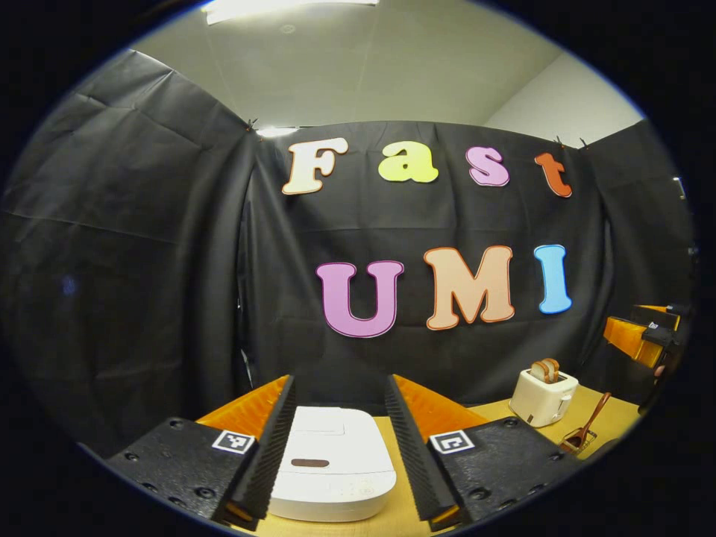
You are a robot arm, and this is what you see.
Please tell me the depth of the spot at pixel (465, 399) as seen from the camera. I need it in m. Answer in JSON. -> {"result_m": 0.660}
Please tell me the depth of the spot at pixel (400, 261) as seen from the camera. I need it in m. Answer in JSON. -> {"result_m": 0.773}
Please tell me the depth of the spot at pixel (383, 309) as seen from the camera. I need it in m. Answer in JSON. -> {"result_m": 0.745}
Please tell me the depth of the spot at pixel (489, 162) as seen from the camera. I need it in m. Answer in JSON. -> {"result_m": 0.804}
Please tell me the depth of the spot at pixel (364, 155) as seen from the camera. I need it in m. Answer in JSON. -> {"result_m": 0.900}
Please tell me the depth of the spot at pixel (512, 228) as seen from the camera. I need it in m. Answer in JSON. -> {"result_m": 0.737}
